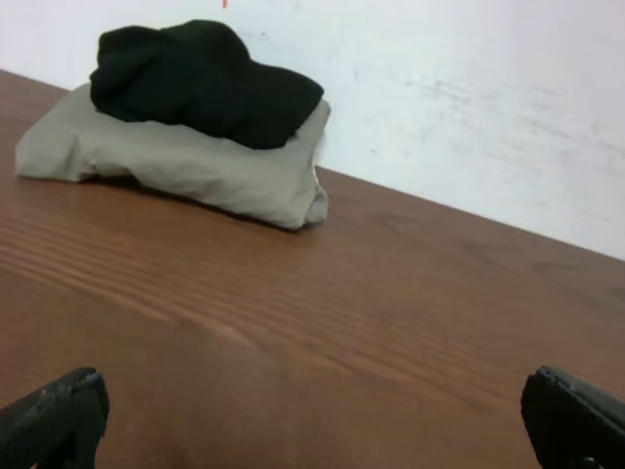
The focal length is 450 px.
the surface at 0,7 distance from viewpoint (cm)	58.0
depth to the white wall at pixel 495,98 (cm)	55.0
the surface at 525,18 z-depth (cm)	50.3
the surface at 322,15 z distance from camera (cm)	53.1
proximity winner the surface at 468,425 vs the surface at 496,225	surface at 468,425
